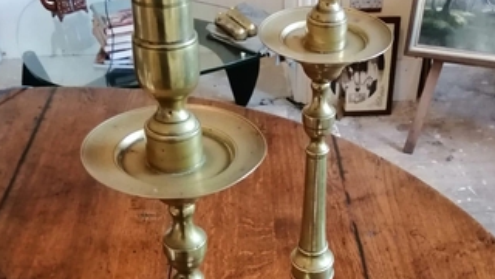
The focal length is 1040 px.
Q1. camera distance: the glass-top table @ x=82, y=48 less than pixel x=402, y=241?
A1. no

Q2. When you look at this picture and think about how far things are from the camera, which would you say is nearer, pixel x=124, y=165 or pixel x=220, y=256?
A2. Pretty sure it's pixel x=124, y=165.

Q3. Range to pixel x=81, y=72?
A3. Depth: 3.40 meters.

